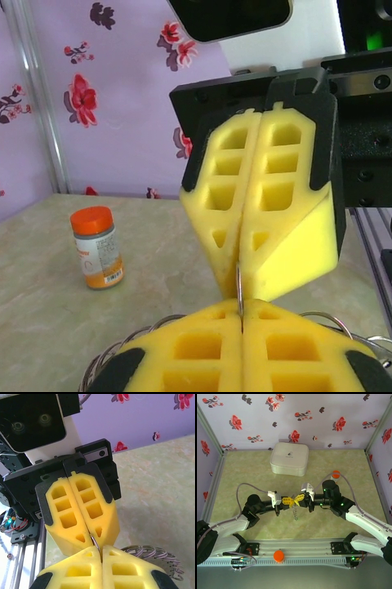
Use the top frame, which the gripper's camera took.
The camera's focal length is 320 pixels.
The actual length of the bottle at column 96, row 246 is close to 11.4 centimetres.
